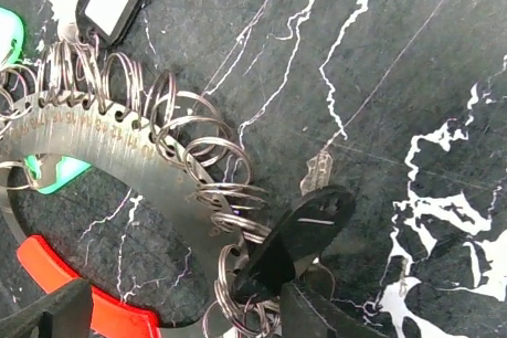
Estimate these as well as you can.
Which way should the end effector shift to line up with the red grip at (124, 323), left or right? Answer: Left
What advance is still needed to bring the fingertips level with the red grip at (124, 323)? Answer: 0.5 inches
